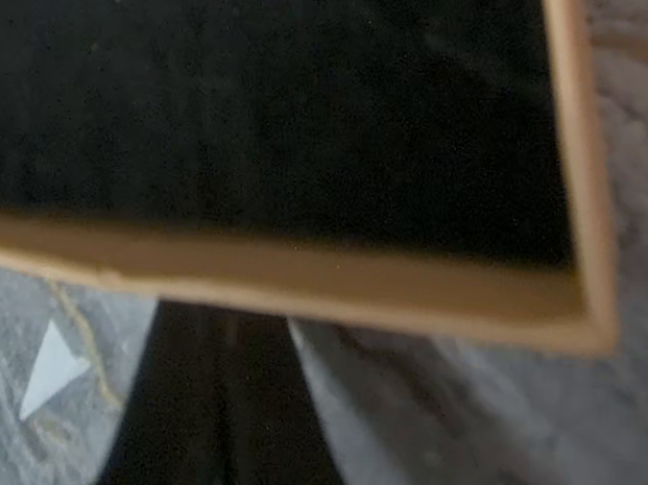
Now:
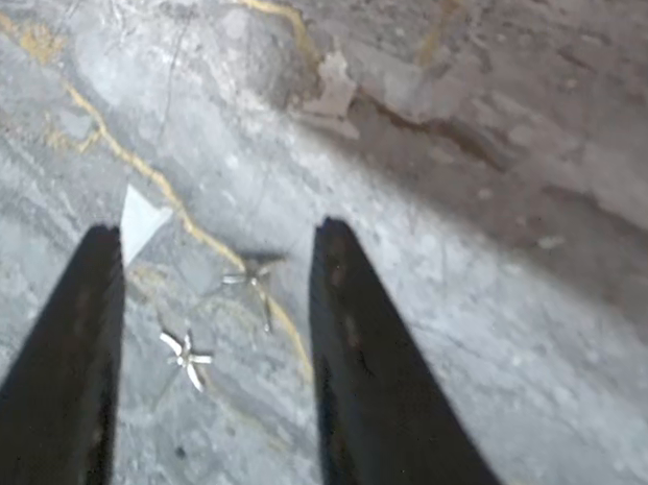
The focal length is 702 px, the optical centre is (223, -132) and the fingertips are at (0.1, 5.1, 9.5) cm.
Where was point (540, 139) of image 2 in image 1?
[505, 411]
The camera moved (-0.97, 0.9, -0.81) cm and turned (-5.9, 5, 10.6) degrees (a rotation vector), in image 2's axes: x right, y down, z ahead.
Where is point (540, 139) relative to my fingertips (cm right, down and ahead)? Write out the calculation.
Same point in image 1: (505, 411)
Lens distortion: small, but non-square pixels can throw off triangulation
Depth ≈ 10.3 cm
Right of the camera ≈ 4.7 cm
Down from the camera ≈ 3.7 cm
Offset = (right, down, depth) − fingertips = (4.7, 3.7, 10.3) − (0.1, 5.1, 9.5) = (4.6, -1.4, 0.8) cm
Between the fingers? maybe
